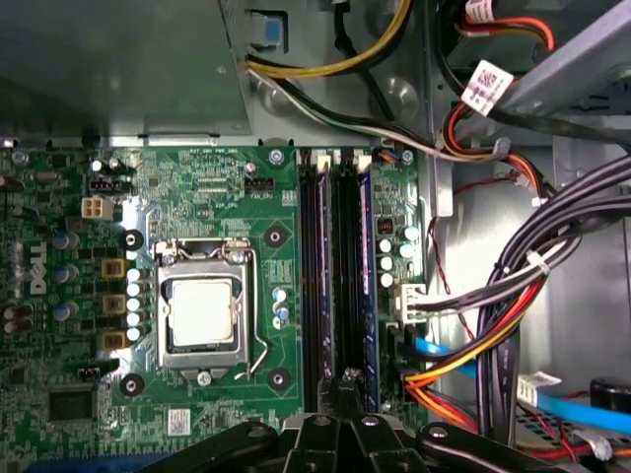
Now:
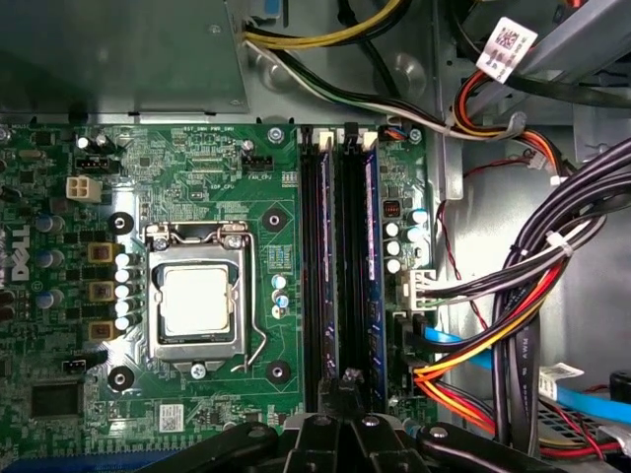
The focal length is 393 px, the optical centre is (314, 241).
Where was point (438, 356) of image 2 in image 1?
[428, 364]
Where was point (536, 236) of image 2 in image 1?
[518, 255]
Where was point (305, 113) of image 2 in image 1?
[304, 135]
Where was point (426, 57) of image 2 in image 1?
[418, 81]
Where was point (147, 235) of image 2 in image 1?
[156, 251]
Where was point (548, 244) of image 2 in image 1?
[528, 263]
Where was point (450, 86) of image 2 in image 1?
[440, 108]
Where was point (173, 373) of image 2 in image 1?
[180, 381]
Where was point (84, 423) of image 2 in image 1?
[97, 427]
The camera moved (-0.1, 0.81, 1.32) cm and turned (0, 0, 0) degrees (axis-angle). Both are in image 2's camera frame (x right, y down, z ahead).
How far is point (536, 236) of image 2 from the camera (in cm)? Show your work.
Same point in image 1: (518, 255)
Lens distortion: small
Without the rotation = (518, 255) rotated by (0, 0, 0) degrees = (518, 255)
Disparity in y = 255 - 236 = 19 px
Pixels from centre = 255 - 241 = 14 px
Depth = (focal length * move down - pixels from centre * move ahead) / disparity = (393 * 0.81 - 14 * 1.32) / 19 = (318.33 - 18.48) / 19 = 299.85 / 19 = 15.8 cm
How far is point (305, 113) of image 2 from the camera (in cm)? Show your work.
Same point in image 1: (304, 135)
Lens distortion: small
Without the rotation = (304, 135) rotated by (0, 0, 0) degrees = (304, 135)
Disparity in y = 135 - 113 = 22 px
Pixels from centre = 135 - 241 = -106 px
Depth = (focal length * move down - pixels from centre * move ahead) / disparity = (393 * 0.81 - (-106) * 1.32) / 22 = (318.33 - (-139.92)) / 22 = 458.25 / 22 = 20.8 cm
